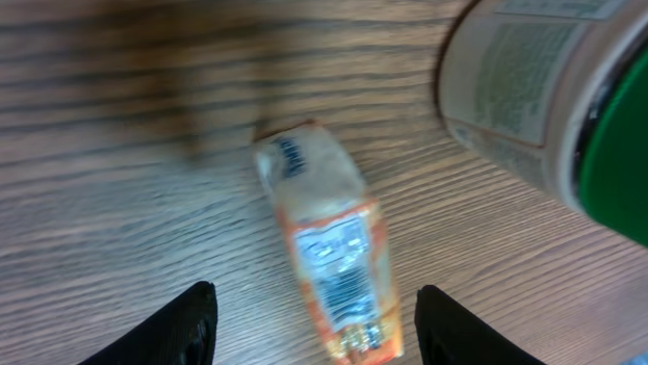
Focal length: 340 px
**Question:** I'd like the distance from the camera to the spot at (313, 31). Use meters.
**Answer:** roughly 0.108 meters

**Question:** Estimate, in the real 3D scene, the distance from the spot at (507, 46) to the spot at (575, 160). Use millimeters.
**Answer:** roughly 38 millimeters

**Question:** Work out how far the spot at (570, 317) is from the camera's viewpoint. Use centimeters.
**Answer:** roughly 28.5 centimeters

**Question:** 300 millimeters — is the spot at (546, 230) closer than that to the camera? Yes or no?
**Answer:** yes

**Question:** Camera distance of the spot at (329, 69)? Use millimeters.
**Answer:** roughly 116 millimeters

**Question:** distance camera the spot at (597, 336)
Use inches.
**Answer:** roughly 12.9 inches

